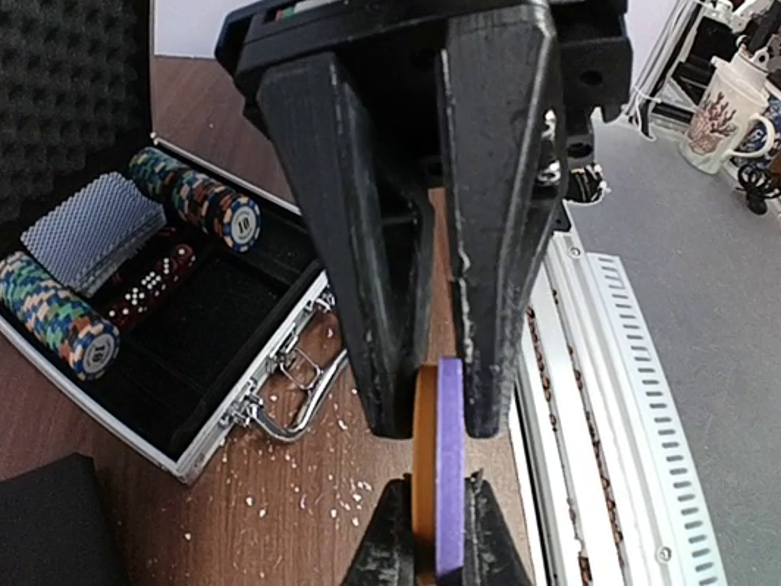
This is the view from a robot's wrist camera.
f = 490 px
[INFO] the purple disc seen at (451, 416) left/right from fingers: 0.2 centimetres right
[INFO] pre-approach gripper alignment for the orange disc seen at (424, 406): 0.2 centimetres left, then 2.8 centimetres up
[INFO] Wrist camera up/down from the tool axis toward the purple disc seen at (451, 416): Up
